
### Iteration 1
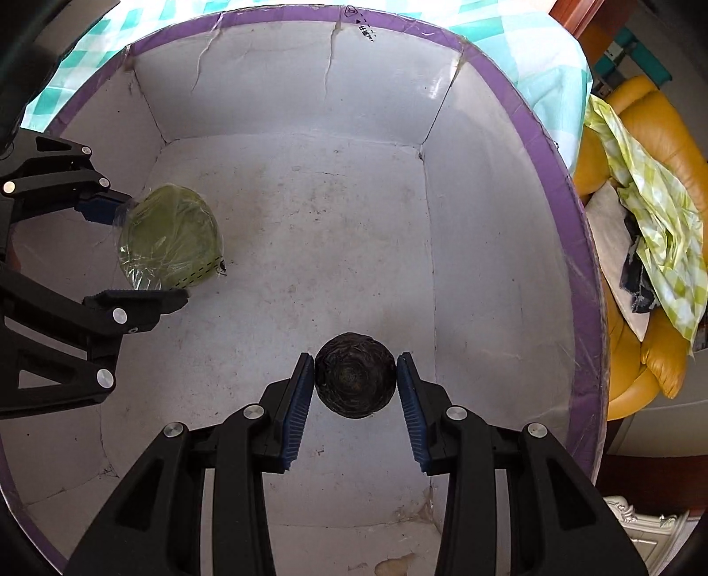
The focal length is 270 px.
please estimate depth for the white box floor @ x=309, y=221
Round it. 7 in

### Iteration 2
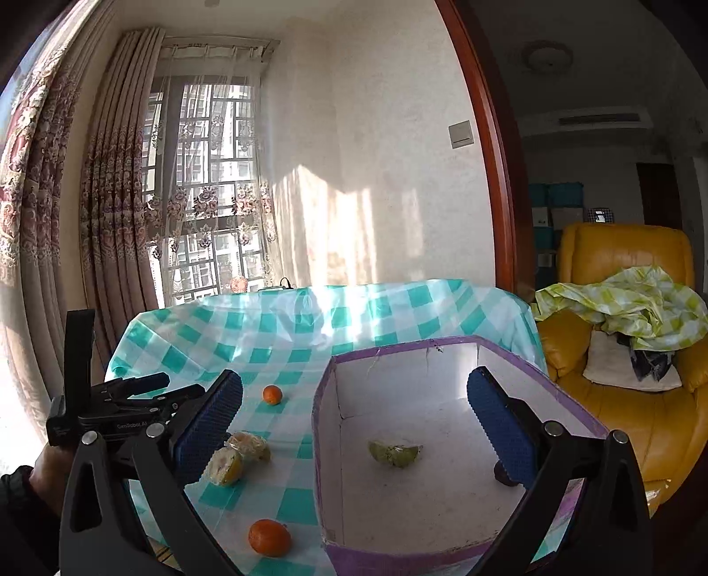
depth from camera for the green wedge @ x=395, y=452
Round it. 10 in
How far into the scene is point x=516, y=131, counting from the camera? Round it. 30 in
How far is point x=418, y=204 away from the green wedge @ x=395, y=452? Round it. 36 in
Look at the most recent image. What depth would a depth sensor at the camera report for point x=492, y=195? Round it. 29 in
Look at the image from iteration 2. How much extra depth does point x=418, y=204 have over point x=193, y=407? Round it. 36 in

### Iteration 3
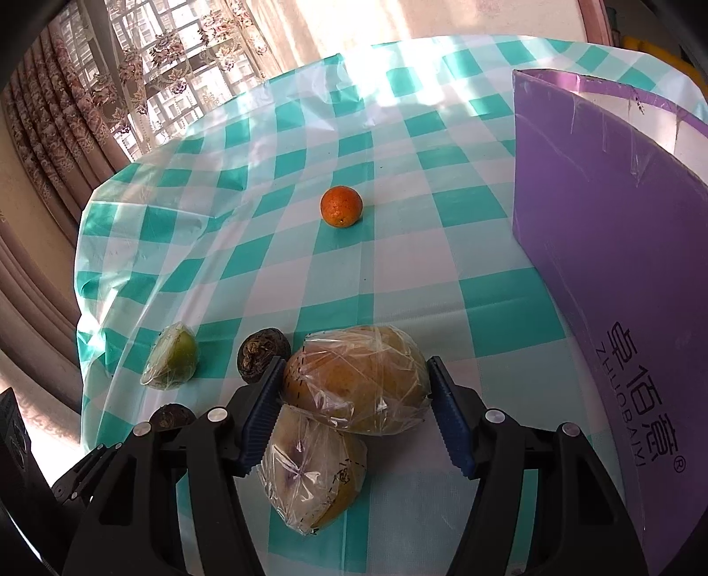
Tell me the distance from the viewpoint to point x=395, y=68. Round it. 14 in
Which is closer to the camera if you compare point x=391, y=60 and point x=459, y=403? point x=459, y=403
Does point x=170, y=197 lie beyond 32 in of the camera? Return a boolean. false
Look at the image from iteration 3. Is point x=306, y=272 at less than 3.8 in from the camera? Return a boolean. false
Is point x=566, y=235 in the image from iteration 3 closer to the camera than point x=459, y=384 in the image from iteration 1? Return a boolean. true
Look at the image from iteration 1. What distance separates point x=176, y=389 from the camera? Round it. 5 in
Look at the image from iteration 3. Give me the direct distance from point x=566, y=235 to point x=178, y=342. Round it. 10 in
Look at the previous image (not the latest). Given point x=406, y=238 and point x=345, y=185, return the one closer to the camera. point x=406, y=238
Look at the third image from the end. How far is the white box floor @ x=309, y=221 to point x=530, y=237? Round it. 5 in
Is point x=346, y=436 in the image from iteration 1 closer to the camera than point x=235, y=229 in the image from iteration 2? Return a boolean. true
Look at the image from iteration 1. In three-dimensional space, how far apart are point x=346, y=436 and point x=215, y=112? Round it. 10 in
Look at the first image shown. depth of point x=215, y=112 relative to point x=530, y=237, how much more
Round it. 3 in
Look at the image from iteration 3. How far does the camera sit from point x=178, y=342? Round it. 7 in
